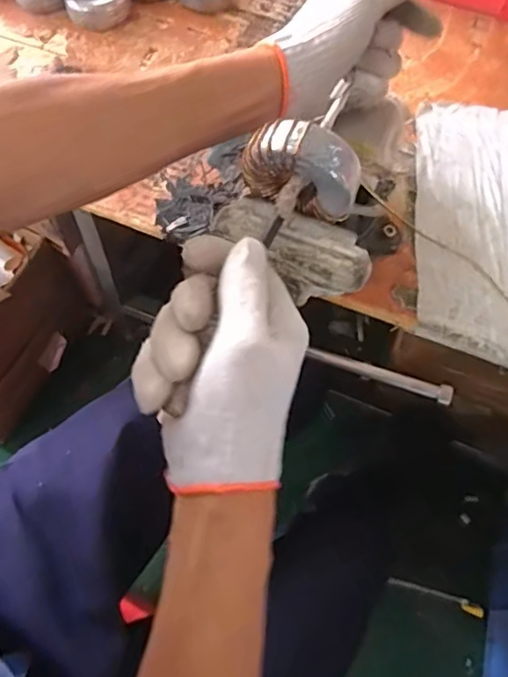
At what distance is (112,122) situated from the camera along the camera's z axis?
33.1 cm

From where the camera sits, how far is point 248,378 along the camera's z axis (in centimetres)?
31.1

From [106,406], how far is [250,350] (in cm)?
31.5

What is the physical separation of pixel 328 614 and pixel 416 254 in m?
0.358

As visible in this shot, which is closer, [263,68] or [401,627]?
[263,68]

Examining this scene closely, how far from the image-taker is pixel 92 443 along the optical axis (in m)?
0.551

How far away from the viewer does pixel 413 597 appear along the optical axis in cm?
108.8

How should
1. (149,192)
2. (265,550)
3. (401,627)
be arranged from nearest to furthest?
1. (265,550)
2. (149,192)
3. (401,627)

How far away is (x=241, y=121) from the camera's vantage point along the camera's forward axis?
1.231 ft

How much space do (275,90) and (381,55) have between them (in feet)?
0.304

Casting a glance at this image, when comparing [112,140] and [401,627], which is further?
[401,627]

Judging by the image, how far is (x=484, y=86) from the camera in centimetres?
60.1

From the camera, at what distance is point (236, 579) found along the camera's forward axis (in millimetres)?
319

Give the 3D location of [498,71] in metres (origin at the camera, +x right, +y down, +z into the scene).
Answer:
(0.277, -0.305, 0.610)

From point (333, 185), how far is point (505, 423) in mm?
951

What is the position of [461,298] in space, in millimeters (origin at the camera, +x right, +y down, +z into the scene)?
(178, -40, 498)

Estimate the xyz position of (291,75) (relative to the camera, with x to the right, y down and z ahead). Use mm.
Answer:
(25, -179, 361)

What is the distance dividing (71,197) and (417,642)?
0.994 meters

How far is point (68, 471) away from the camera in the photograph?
0.540 metres

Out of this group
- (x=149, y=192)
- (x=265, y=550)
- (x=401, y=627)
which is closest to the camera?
(x=265, y=550)

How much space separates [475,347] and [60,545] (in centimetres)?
38.3

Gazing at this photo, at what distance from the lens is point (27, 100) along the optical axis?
1.000 feet
